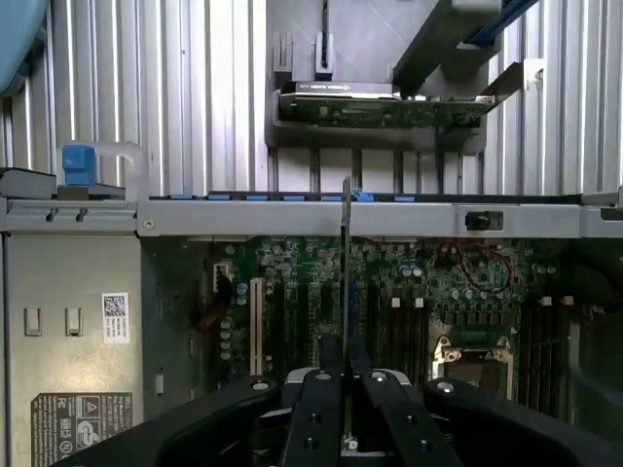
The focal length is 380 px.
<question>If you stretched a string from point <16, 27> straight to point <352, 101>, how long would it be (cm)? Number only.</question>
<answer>28.1</answer>
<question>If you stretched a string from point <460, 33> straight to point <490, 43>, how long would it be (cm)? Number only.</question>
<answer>9.6</answer>
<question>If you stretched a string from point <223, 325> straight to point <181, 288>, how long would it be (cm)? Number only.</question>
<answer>8.5</answer>
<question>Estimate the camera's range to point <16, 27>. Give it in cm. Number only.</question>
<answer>30.9</answer>
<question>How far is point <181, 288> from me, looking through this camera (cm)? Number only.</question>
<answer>26.2</answer>
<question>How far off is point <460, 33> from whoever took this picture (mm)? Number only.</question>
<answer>244</answer>
